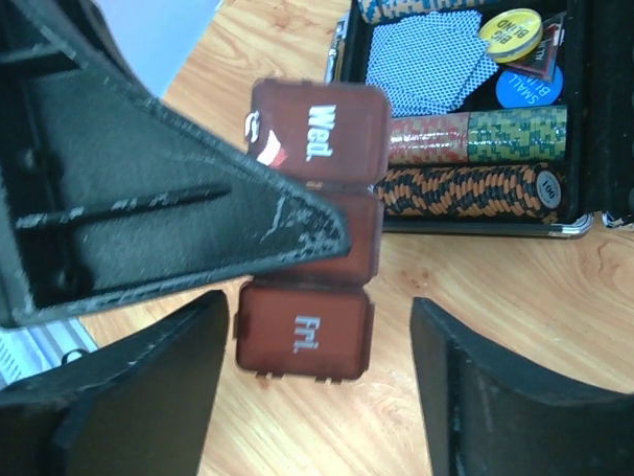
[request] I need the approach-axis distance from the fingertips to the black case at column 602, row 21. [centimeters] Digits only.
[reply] 25.0
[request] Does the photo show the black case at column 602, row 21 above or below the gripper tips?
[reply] above
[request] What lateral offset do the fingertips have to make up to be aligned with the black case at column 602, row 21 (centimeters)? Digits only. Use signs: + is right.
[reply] 19.8
